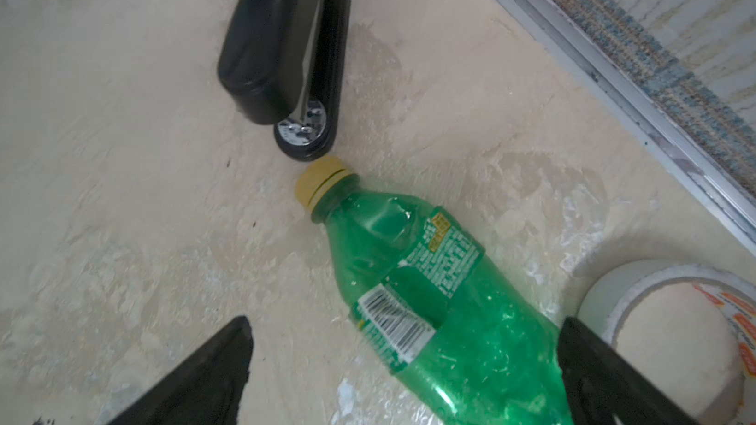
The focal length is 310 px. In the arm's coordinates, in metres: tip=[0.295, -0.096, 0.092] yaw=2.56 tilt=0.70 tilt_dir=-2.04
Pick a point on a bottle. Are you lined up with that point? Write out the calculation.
Bottle: at (449, 325)
Going straight down, the gripper lands at: (412, 313)
Offset right in the picture ≈ 0.016 m
Offset up in the picture ≈ -0.005 m
Picture right, in the arm's axes = (cos(yaw), sin(yaw)) = (cos(2.56), sin(2.56)) = (-0.836, 0.549)
Picture up, in the arm's axes = (-sin(yaw), cos(yaw)) = (-0.549, -0.836)
Move = offset right × picture right + offset up × picture up = 0.016 × (-0.836, 0.549) + (-0.005) × (-0.549, -0.836) = (-0.011, 0.013) m
Target = tip + move = (0.295, -0.096) + (-0.011, 0.013) = (0.284, -0.083) m
Distance to move = √((-0.011)² + 0.013²) = 0.017 m
Lined up (within 0.02 m)? 0.017 < 0.02, so yes
